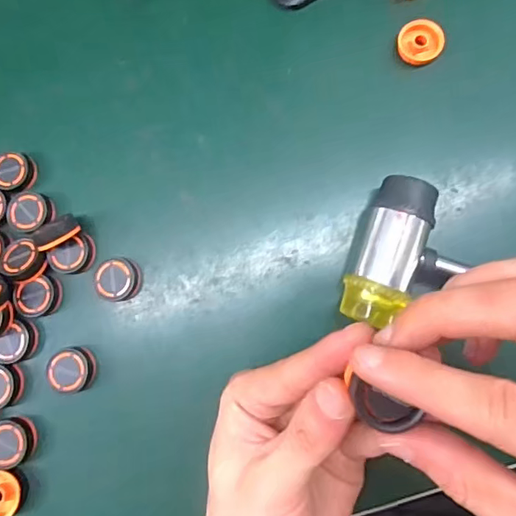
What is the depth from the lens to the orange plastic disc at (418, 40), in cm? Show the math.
Edges: (396, 42), (445, 42)
Actual size across the view ~ 3.0 cm
Size in the image = 445 - 396 = 49 px
Focal length ~ 470 px
Distance = focal length * actual size / size in the image = 470 * 3.0 / 49 = 28.8 cm
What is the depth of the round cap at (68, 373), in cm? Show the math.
Edges: (46, 370), (96, 370)
Actual size across the view ~ 2.9 cm
Size in the image = 96 - 46 = 50 px
Distance = focal length * actual size / size in the image = 470 * 2.9 / 50 = 27.3 cm
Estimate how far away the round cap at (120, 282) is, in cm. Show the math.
Edges: (93, 280), (142, 280)
Actual size across the view ~ 2.8 cm
Size in the image = 142 - 93 = 49 px
Distance = focal length * actual size / size in the image = 470 * 2.8 / 49 = 26.9 cm
